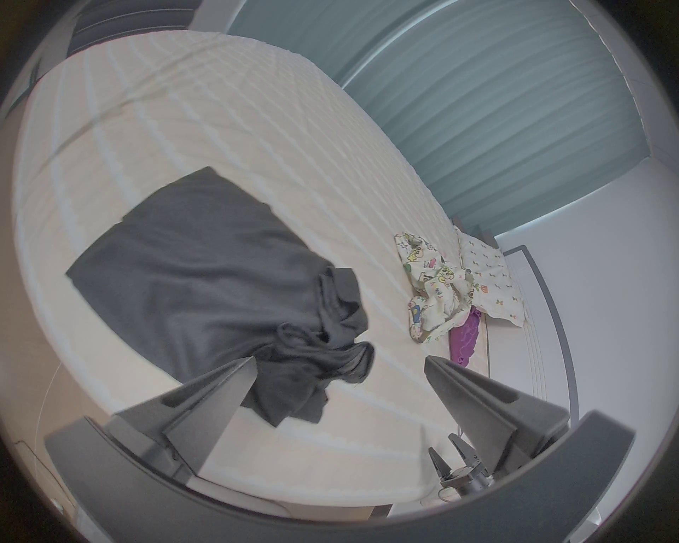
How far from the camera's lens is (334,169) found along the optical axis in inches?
15.49

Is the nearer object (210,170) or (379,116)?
(210,170)

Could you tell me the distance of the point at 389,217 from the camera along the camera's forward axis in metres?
0.49

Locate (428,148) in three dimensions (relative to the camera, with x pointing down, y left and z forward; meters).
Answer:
(-0.957, -0.693, 1.168)

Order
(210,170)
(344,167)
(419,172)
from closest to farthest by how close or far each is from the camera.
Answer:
(210,170) < (344,167) < (419,172)

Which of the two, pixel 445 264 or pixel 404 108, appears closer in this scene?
pixel 445 264

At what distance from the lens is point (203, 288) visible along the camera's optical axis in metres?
0.14

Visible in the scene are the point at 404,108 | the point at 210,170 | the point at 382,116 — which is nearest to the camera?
the point at 210,170

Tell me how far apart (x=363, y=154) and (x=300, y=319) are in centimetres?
59.3

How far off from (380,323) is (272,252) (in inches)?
8.71

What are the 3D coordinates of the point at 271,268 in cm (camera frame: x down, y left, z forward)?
(-0.4, 7.2, 18.7)

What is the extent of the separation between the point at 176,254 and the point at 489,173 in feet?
5.91

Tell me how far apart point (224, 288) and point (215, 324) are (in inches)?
1.40

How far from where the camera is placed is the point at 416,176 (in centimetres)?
100.8

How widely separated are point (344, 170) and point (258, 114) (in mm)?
240

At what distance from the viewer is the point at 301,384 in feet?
0.57

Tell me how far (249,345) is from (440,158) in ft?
5.43

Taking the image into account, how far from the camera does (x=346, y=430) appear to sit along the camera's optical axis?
19.9 cm

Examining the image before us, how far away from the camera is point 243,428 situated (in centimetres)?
13.2

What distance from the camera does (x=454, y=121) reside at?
947 millimetres

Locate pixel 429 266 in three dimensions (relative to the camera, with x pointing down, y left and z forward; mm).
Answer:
(-14, -221, 419)

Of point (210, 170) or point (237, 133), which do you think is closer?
point (210, 170)

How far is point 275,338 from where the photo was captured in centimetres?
17.4
